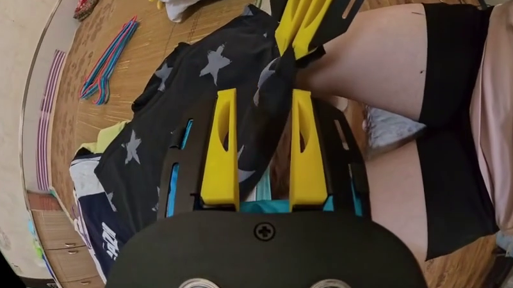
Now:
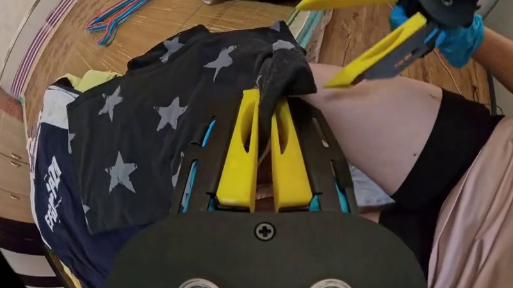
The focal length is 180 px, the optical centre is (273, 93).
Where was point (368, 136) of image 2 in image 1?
[372, 73]
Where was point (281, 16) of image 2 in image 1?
[248, 2]
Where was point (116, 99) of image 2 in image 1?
[135, 143]
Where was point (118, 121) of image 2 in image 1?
[146, 161]
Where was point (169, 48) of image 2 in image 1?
[162, 76]
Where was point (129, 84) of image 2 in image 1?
[140, 124]
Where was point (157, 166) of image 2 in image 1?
hidden
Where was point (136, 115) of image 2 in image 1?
[159, 146]
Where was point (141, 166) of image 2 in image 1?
hidden
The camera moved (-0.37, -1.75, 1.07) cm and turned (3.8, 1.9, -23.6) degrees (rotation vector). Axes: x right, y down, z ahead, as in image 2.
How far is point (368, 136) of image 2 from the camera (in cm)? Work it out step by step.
Match in image 1: (372, 73)
Lens distortion: too large to triangulate
Depth ≈ 24.2 cm
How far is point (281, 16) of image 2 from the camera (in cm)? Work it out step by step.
Match in image 1: (248, 2)
Lens distortion: too large to triangulate
Depth ≈ 39.8 cm
